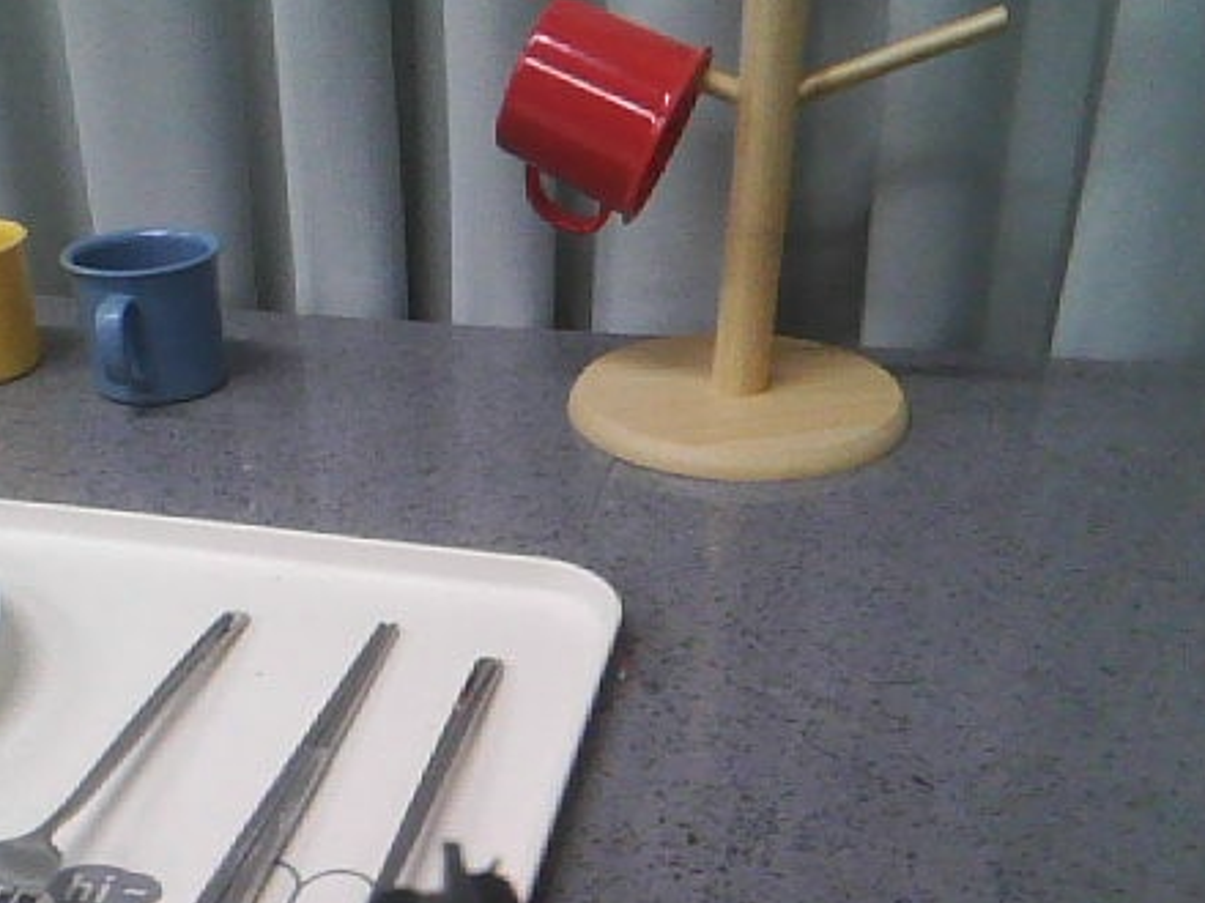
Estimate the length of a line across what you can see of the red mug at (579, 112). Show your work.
True size ~ 7.1 cm
Endpoints: (509, 80), (668, 154)
Size in the image = sqrt((668 - 509)**2 + (154 - 80)**2) = 175 px
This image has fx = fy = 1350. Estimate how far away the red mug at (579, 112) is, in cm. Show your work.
Depth = focal length * true size / size in the image = 1350 * 7.1 / 175 = 54.8 cm
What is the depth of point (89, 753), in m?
0.408
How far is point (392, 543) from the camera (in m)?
0.493
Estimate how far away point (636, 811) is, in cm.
37.7
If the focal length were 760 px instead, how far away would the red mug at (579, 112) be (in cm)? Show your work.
Depth = focal length * true size / size in the image = 760 * 7.1 / 175 = 30.8 cm
